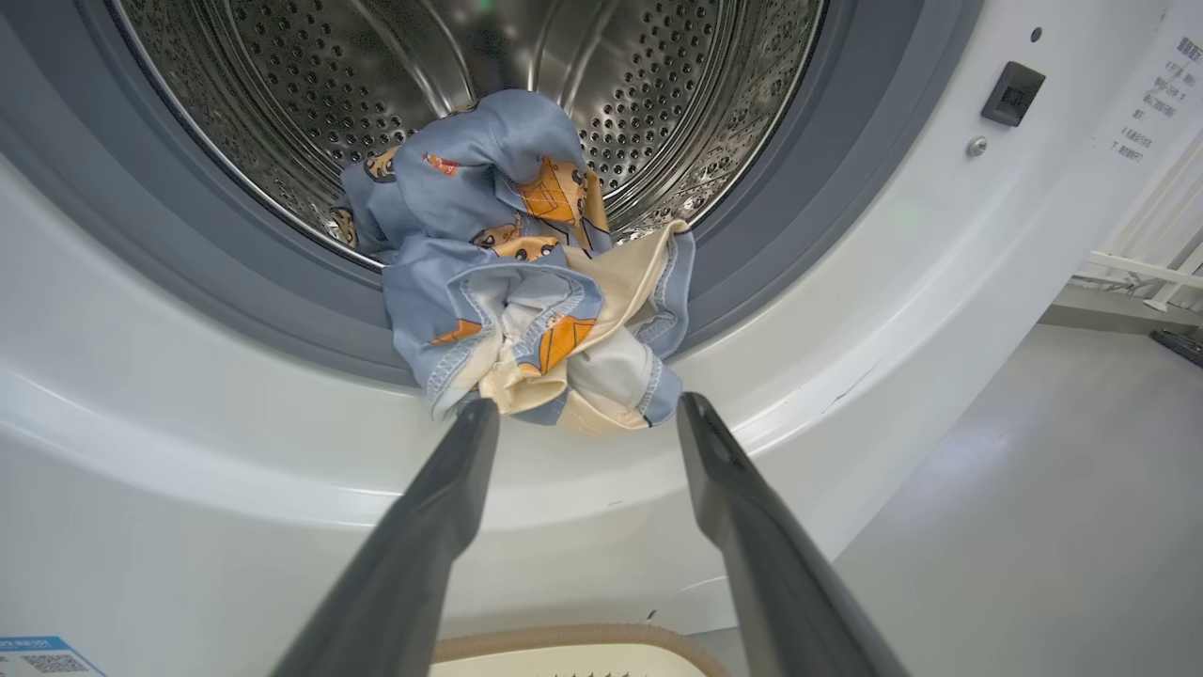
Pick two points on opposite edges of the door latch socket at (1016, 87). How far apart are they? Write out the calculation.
Real size ≈ 2.2 cm
Opposite edges: (998, 122), (1027, 68)
Size in the image = √((1027 - 998)² + (122 - 68)²) = 61 px
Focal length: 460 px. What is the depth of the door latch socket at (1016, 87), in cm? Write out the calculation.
Depth = focal length × real size / size in the image = 460 × 2.2 / 61 = 16.6 cm
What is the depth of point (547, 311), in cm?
16.8
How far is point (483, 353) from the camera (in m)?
0.163
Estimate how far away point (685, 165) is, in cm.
48.5
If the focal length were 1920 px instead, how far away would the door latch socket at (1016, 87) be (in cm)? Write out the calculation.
Depth = focal length × real size / size in the image = 1920 × 2.2 / 61 = 69.2 cm
